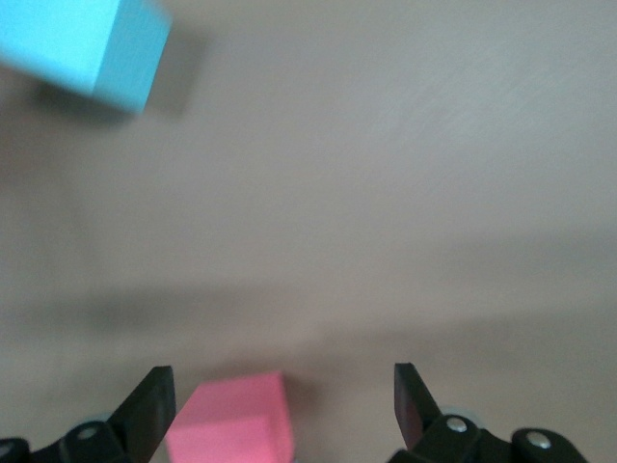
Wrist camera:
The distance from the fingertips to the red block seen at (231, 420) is 8.1 centimetres.
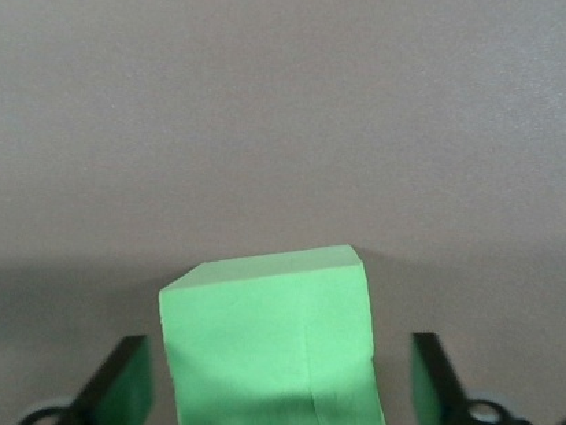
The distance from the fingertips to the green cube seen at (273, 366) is 1.9 centimetres.
